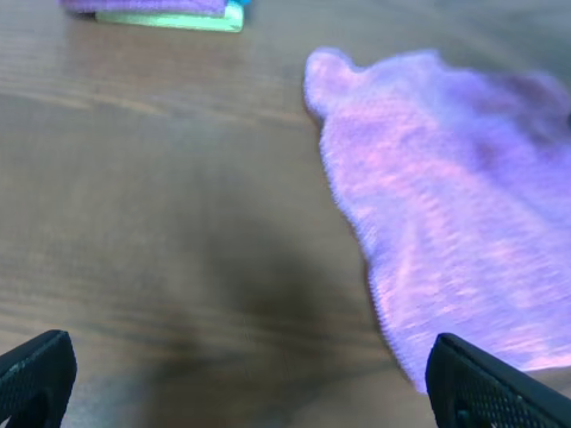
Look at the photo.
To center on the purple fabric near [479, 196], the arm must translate right.
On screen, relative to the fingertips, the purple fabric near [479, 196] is higher.
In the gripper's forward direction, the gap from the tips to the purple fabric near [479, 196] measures 20.3 cm.
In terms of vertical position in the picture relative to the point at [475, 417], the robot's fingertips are further up.
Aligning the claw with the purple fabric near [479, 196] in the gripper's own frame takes 18.1 cm right and 4.6 cm down.
